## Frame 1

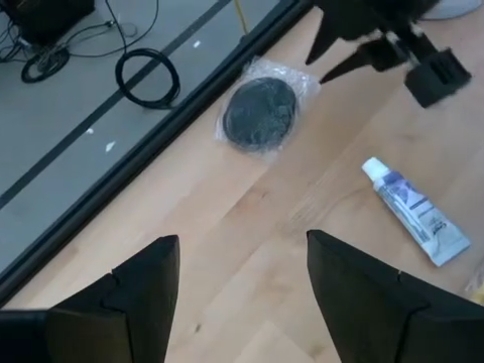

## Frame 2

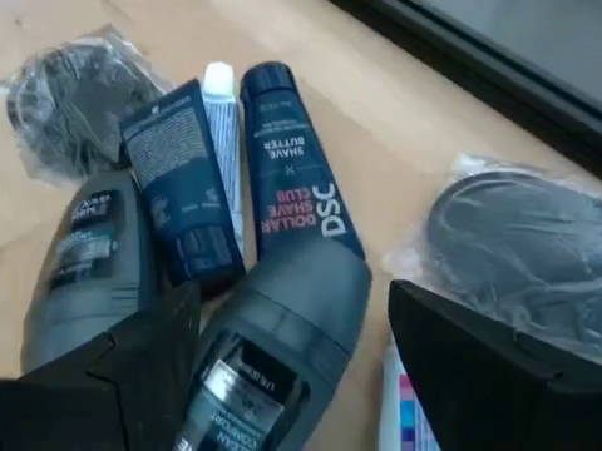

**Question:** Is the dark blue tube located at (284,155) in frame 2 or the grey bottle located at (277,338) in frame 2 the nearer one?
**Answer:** It looks like the grey bottle is nearer.

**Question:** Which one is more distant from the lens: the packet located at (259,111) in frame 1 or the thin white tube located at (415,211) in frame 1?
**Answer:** I'd go with the packet.

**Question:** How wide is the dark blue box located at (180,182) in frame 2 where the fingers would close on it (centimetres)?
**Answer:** Roughly 3.2 cm.

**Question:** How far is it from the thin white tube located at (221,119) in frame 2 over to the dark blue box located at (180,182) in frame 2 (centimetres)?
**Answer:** Just about 4.8 cm.

